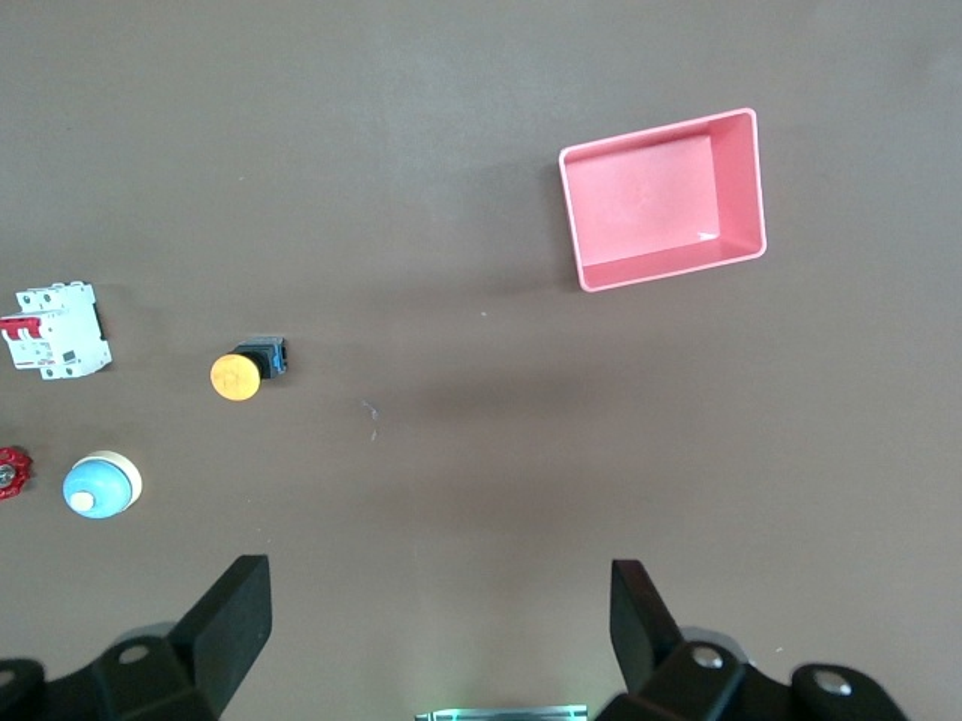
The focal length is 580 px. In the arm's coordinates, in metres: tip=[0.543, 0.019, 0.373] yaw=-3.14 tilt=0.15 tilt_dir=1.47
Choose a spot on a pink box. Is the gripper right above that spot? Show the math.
Pink box: pixel (663, 199)
Where the gripper would land: (474, 320)
Error right in the image ~ 0.164 m
Error up in the image ~ 0.106 m
Image right, in the arm's axes = (cos(yaw), sin(yaw)) = (cos(-3.14), sin(-3.14)) = (-1.000, -0.002)
Image up, in the arm's axes = (-sin(yaw), cos(yaw)) = (0.002, -1.000)
Move = error right * image right + error up * image up = 0.164 * (-1.000, -0.002) + 0.106 * (0.002, -1.000) = (-0.164, -0.106) m
New position = tip + move = (0.543, 0.019) + (-0.164, -0.106) = (0.379, -0.087) m
Length of the move = sqrt((-0.164)**2 + (-0.106)**2) = 0.195 m
Lined up (within 0.02 m)? 0.195 >= 0.02, so no
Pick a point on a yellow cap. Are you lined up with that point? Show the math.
Yellow cap: pixel (235, 376)
Where the gripper would land: (474, 320)
Error right in the image ~ -0.192 m
Error up in the image ~ -0.029 m
Image right, in the arm's axes = (cos(yaw), sin(yaw)) = (cos(-3.14), sin(-3.14)) = (-1.000, -0.002)
Image up, in the arm's axes = (-sin(yaw), cos(yaw)) = (0.002, -1.000)
Move = error right * image right + error up * image up = -0.192 * (-1.000, -0.002) + (-0.029) * (0.002, -1.000) = (0.192, 0.029) m
New position = tip + move = (0.543, 0.019) + (0.192, 0.029) = (0.735, 0.048) m
Length of the move = sqrt(0.192**2 + 0.029**2) = 0.194 m
Lined up (within 0.02 m)? 0.194 >= 0.02, so no
